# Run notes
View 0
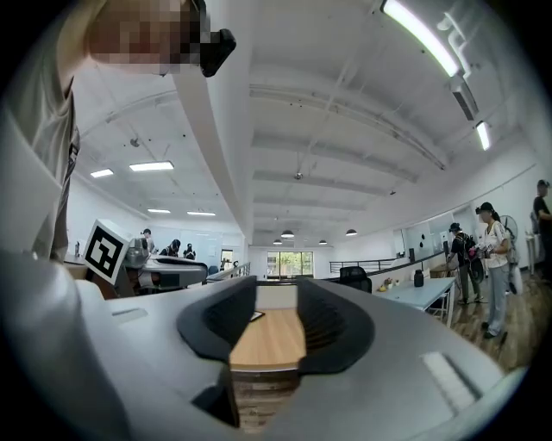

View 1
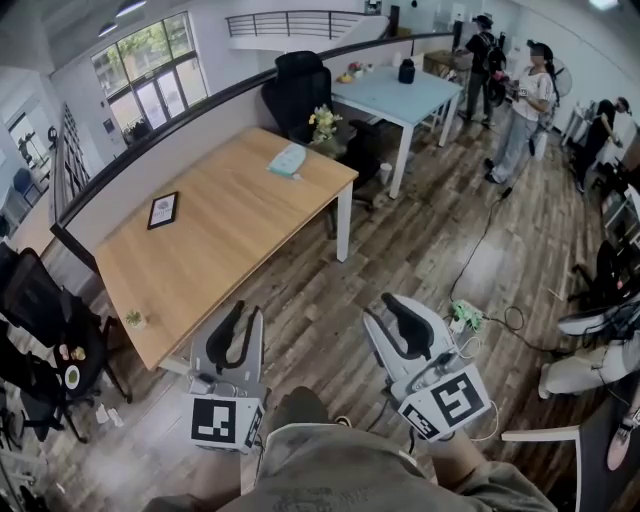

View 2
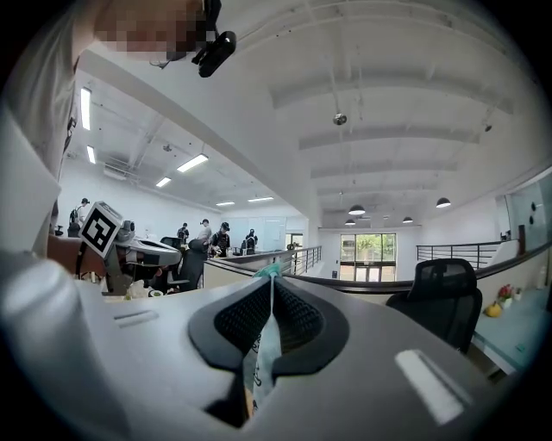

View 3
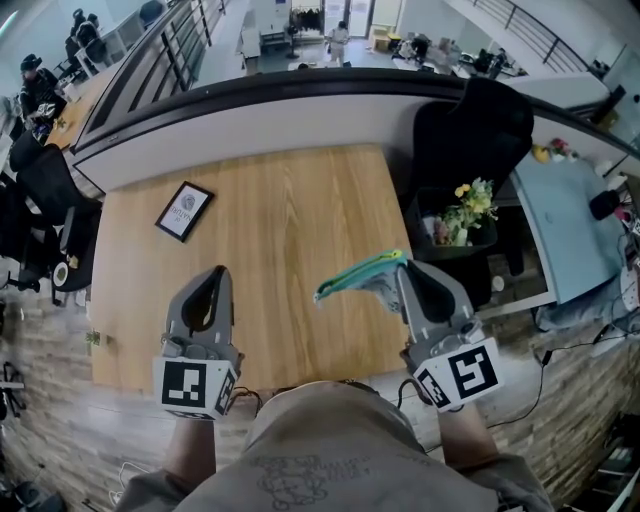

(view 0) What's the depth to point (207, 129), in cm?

roughly 85 cm

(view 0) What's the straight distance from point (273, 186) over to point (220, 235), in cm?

roughly 316 cm

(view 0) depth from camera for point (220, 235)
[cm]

roughly 540 cm

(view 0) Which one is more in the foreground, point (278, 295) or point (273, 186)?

point (278, 295)

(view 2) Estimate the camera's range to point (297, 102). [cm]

roughly 184 cm

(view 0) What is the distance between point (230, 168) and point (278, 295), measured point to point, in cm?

roughly 153 cm

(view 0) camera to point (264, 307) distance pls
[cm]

roughly 116 cm

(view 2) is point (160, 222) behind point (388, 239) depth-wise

nope

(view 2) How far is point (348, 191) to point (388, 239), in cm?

roughly 372 cm

